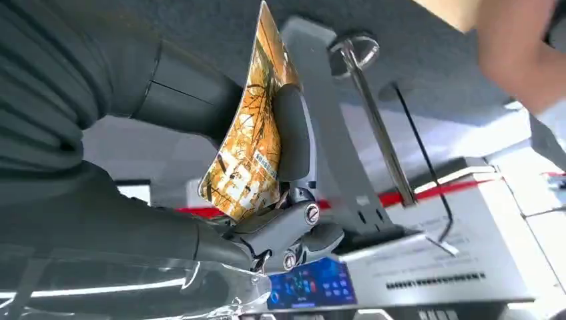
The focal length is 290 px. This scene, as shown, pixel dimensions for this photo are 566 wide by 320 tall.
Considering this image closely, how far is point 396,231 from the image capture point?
1.081m

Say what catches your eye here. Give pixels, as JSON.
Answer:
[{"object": "card", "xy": [250, 139]}]
